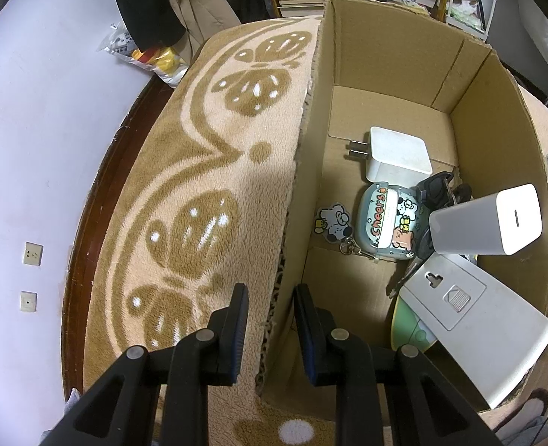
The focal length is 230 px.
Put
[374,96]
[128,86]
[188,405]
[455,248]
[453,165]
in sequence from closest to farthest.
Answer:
[188,405]
[455,248]
[453,165]
[374,96]
[128,86]

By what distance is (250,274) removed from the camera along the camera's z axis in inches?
7.36

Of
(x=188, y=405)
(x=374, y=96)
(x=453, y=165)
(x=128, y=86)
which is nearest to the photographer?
(x=188, y=405)

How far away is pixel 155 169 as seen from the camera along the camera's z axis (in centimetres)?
25.3

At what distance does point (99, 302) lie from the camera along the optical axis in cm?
22.5

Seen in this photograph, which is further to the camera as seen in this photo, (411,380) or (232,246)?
(232,246)

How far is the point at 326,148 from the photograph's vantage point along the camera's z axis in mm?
191

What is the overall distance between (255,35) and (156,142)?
244 millimetres

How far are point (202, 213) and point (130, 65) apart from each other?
40.09 inches

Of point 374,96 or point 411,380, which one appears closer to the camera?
point 411,380

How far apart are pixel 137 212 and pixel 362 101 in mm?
273

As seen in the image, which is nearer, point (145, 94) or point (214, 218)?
point (214, 218)

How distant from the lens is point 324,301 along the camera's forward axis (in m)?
0.165

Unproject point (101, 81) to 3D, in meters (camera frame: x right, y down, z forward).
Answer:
(-0.695, -0.586, 0.614)

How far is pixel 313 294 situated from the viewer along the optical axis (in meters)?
0.168

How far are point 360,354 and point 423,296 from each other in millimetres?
88

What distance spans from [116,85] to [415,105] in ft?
3.524

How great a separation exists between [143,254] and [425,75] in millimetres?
336

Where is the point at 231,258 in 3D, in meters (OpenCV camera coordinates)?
(-0.037, 0.030, 0.195)

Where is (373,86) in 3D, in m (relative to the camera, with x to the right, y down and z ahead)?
(0.099, -0.136, 0.186)

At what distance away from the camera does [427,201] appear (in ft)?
0.450

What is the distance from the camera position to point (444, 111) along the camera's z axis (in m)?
0.176

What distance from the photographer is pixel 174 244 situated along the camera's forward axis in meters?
0.216
